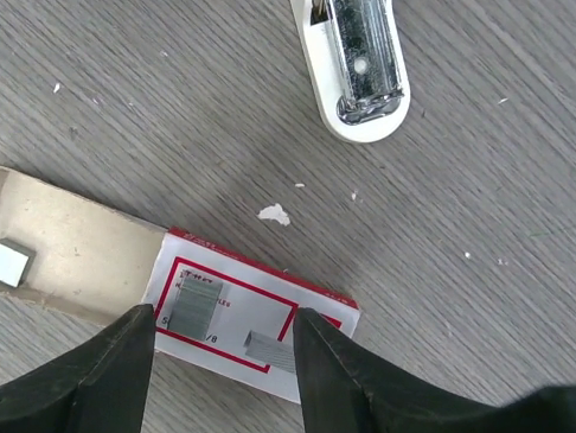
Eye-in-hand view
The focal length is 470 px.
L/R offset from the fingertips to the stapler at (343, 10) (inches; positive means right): 1.4
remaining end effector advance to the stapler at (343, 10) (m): 0.060
